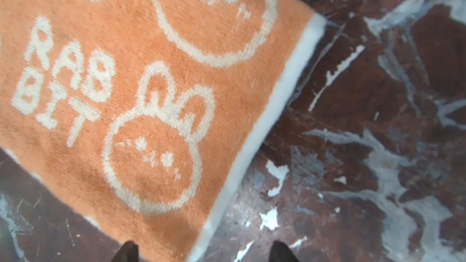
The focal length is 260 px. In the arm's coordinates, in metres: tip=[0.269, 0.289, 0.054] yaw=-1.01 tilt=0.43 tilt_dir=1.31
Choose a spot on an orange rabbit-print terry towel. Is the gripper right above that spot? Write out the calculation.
Orange rabbit-print terry towel: pixel (118, 57)
Spot straight below the gripper: (215, 213)
Error right in the image ≈ -0.045 m
Error up in the image ≈ 0.065 m
Image right, in the arm's axes = (cos(yaw), sin(yaw)) = (cos(-1.01), sin(-1.01)) = (0.532, -0.847)
Image up, in the arm's axes = (-sin(yaw), cos(yaw)) = (0.847, 0.532)
Move = error right × image right + error up × image up = -0.045 × (0.532, -0.847) + 0.065 × (0.847, 0.532) = (0.031, 0.073) m
Goal = tip + move = (0.269, 0.289) + (0.031, 0.073) = (0.300, 0.362) m
Distance to move = √(0.031² + 0.073²) = 0.079 m
Lined up (within 0.02 m)? 0.079 ≥ 0.02, so no
